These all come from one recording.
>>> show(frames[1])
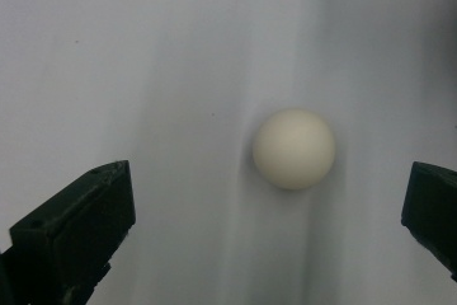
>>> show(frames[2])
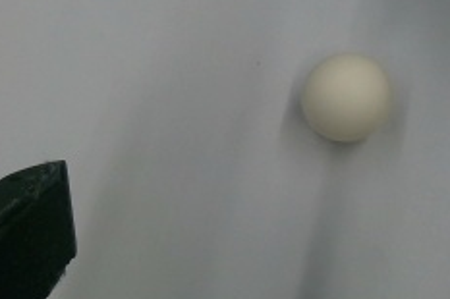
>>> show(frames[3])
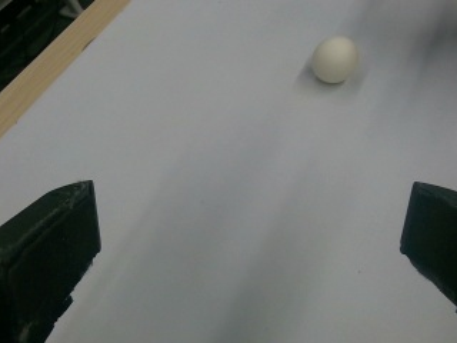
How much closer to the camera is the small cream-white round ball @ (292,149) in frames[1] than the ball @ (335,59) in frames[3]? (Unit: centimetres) 14.3 centimetres
